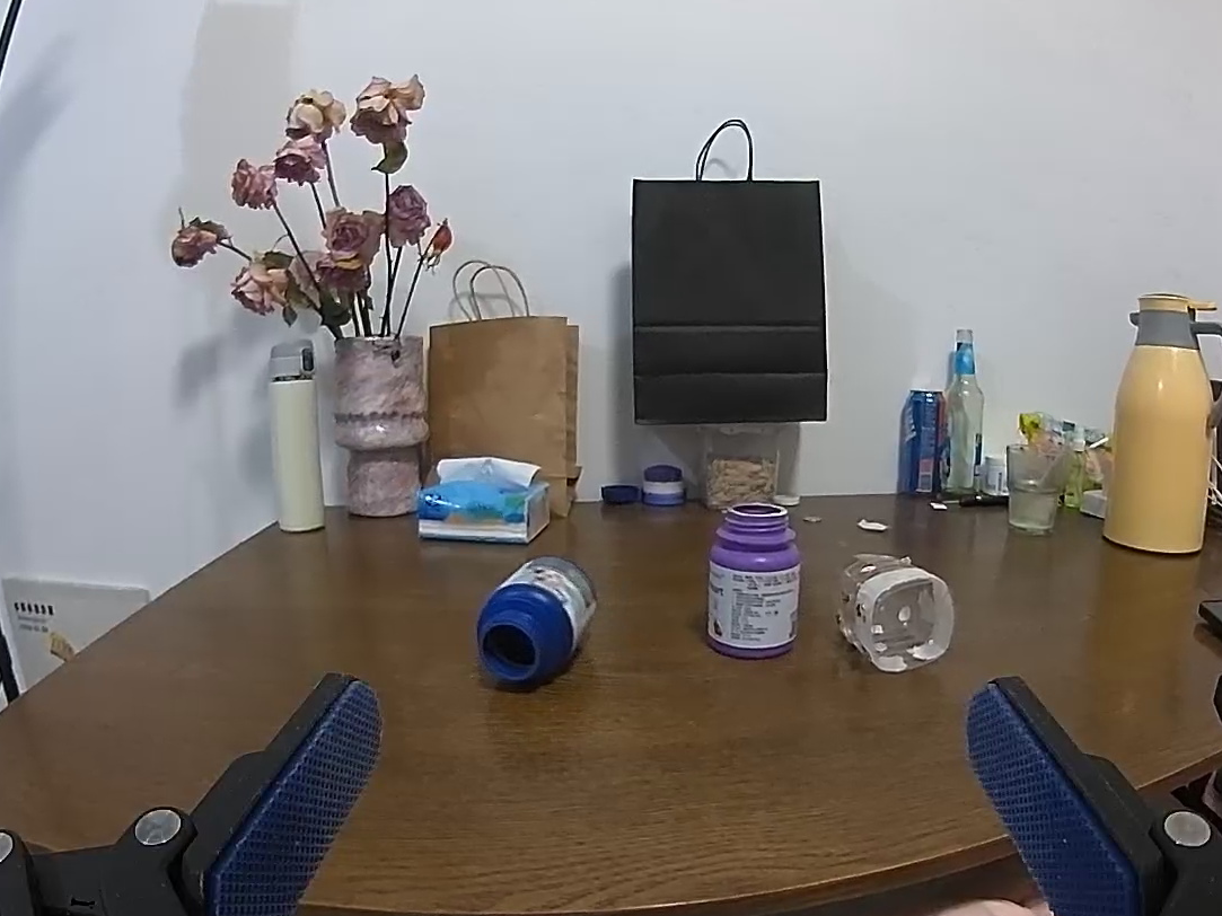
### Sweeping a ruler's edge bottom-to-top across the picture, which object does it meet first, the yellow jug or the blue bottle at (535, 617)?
the blue bottle

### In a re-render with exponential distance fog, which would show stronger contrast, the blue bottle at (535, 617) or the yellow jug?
the blue bottle

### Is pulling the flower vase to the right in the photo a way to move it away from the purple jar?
no

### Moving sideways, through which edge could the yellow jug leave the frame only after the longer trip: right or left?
left

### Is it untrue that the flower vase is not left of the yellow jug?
yes

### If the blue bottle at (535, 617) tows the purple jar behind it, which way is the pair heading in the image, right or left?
left

